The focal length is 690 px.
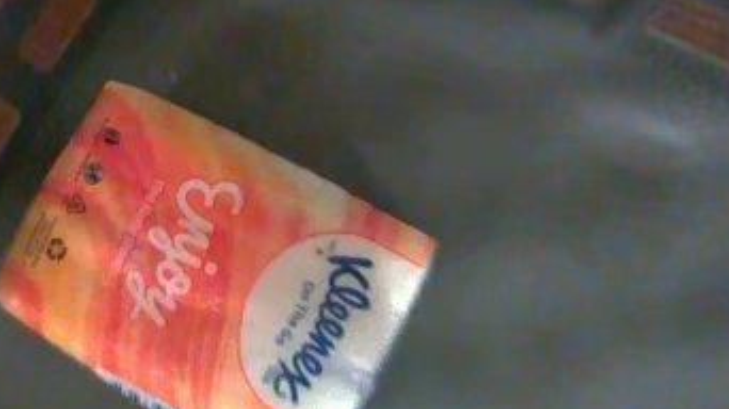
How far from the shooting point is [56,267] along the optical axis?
0.132 m

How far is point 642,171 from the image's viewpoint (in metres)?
0.160

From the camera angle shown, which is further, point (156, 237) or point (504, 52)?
point (504, 52)

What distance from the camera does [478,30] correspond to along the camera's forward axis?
0.162m

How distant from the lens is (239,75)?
161 mm

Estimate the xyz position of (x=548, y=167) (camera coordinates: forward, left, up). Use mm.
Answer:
(161, -39, 8)

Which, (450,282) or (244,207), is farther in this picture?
(450,282)

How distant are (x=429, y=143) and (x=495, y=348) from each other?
4.7 cm

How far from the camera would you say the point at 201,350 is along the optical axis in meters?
0.130

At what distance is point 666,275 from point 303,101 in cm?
8.6

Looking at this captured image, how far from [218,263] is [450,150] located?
60 mm

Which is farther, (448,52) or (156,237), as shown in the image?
(448,52)

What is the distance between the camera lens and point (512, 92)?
6.38 inches

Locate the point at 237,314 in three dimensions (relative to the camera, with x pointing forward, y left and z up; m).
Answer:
(0.130, 0.024, -0.021)

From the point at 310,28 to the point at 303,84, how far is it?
13 millimetres

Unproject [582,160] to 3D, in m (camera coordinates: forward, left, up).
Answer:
(0.161, -0.046, 0.009)

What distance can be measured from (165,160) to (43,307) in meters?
0.040

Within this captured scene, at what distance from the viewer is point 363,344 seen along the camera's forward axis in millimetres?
132

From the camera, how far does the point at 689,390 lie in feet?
0.504

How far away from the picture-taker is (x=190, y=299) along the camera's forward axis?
0.130 m

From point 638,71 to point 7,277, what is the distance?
5.51 inches
